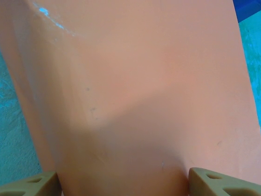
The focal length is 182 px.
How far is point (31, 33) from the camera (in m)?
0.075
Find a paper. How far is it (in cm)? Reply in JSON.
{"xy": [132, 93], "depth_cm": 8.6}
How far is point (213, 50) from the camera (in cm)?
12.1
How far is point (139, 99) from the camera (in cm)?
8.8
